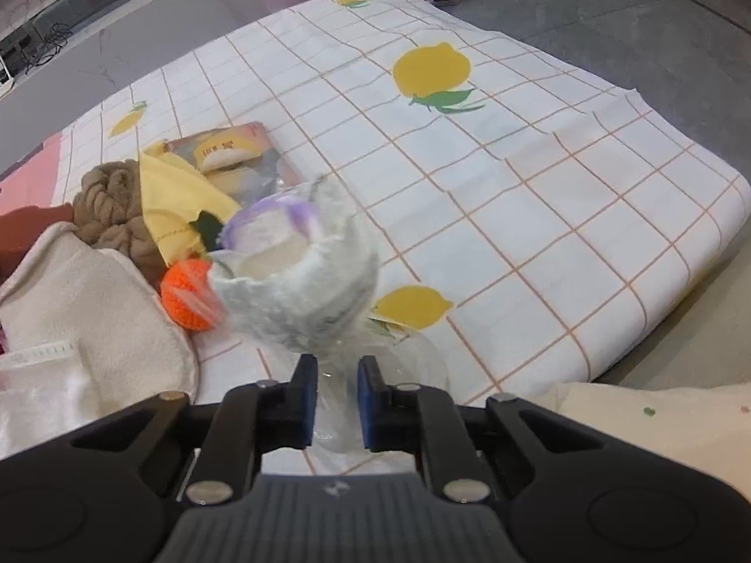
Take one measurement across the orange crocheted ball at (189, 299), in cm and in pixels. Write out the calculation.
True size ≈ 4.3 cm
Edge pixels: (180, 260), (197, 331)
Size in the image = √((197 - 180)² + (331 - 260)²) = 73 px
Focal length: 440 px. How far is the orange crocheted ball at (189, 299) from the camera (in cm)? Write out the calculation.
Depth = focal length · true size / size in the image = 440 · 4.3 / 73 = 25.9 cm
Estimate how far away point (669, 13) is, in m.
1.098
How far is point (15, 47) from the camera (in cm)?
125.7
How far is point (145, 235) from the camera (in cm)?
26.6
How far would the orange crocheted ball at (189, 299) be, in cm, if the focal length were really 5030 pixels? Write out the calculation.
Depth = focal length · true size / size in the image = 5030 · 4.3 / 73 = 296.3 cm
